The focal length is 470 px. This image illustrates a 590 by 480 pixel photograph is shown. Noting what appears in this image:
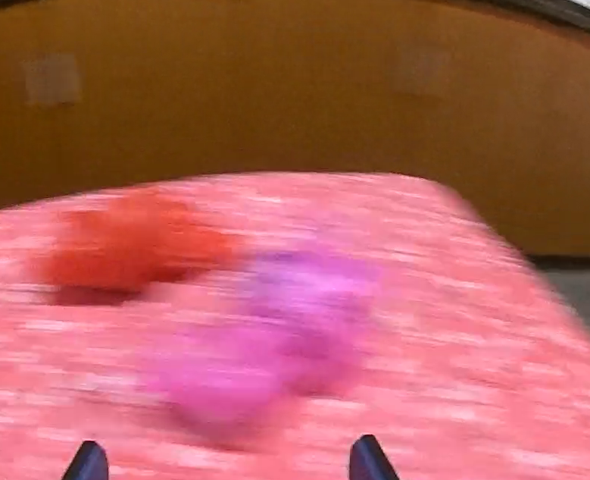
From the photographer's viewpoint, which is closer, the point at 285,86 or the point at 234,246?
the point at 234,246

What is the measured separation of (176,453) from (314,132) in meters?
0.87

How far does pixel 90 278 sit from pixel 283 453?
0.14m

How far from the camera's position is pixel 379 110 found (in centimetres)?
97.3

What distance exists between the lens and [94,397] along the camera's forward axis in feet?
0.66

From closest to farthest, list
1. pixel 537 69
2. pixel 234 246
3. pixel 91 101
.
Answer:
pixel 234 246 → pixel 91 101 → pixel 537 69

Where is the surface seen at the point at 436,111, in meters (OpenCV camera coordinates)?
(0.319, -0.295, 0.989)

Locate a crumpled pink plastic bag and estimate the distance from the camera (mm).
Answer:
(270,343), 190 mm

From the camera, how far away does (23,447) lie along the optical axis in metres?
0.17

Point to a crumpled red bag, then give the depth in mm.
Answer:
(134, 249), 245 mm

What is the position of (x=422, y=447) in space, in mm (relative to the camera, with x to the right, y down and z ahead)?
(59, 89, 189)

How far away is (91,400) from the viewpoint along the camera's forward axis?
19.8 centimetres

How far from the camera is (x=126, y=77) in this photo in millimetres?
855

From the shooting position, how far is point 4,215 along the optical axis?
36.0 cm

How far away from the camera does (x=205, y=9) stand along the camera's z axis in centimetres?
82.0

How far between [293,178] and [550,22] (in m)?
0.91

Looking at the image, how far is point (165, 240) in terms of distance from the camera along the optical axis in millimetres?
260

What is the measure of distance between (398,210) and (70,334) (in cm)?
27.7

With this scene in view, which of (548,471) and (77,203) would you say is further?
(77,203)
